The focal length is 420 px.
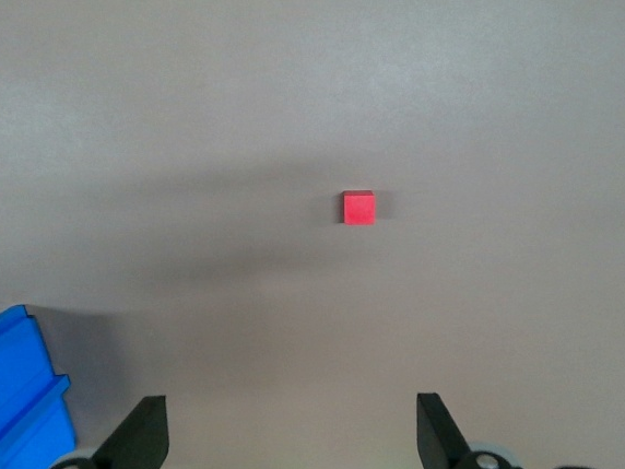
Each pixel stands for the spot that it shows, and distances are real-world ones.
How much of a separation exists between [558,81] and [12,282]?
0.741 m

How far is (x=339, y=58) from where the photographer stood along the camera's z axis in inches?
19.17

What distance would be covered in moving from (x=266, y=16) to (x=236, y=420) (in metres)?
0.547

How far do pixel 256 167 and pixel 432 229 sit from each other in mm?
234

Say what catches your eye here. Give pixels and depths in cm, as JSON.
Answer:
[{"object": "red cube", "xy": [358, 207], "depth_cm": 50.0}]

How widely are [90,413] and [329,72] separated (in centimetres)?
59.7

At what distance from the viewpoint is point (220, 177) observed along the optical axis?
0.530m

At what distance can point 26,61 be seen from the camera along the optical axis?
1.642 ft

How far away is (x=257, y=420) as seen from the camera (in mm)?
626

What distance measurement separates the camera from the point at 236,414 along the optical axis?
625 mm

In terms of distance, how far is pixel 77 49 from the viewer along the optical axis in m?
0.495

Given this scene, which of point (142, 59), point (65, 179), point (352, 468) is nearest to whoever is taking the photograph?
point (142, 59)

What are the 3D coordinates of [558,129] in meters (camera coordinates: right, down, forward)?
(0.293, -0.125, 0.497)

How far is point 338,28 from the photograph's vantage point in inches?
18.82

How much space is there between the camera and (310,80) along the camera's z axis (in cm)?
49.5

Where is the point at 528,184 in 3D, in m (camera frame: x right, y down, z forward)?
(0.266, -0.062, 0.516)

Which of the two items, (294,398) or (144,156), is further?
(294,398)

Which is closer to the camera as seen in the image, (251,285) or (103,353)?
(251,285)
